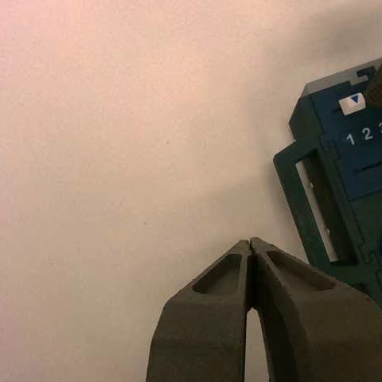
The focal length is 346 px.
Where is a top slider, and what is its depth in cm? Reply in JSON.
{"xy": [352, 102], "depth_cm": 29.4}
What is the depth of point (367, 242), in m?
0.289
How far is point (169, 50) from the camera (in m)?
0.405
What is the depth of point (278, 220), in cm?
38.1
